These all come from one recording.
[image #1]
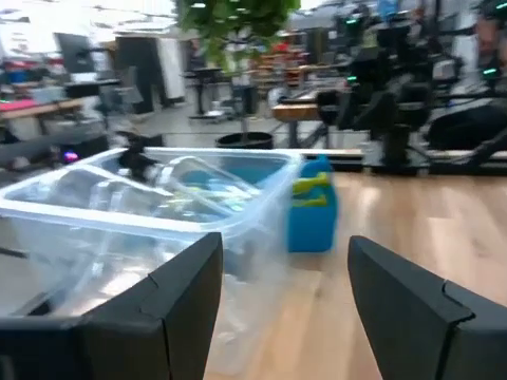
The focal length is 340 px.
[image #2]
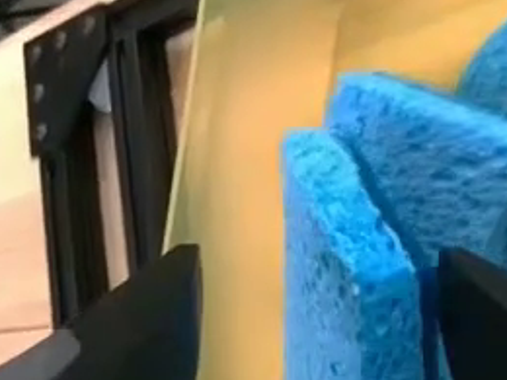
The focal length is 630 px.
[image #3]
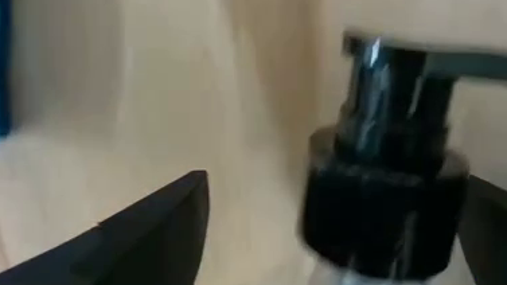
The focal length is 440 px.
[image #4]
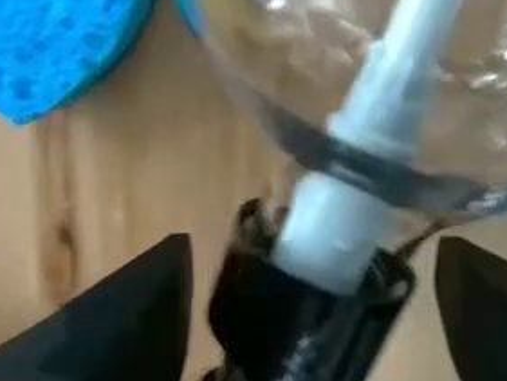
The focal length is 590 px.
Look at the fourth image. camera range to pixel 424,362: 6 inches.
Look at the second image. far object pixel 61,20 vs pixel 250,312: Pixel 61,20.
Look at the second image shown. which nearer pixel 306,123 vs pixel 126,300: Pixel 126,300.
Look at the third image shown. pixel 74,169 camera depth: 5 inches.
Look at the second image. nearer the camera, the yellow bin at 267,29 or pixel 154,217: The yellow bin at 267,29.
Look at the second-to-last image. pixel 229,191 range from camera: 5 inches.
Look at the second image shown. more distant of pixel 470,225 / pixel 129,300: Pixel 470,225.
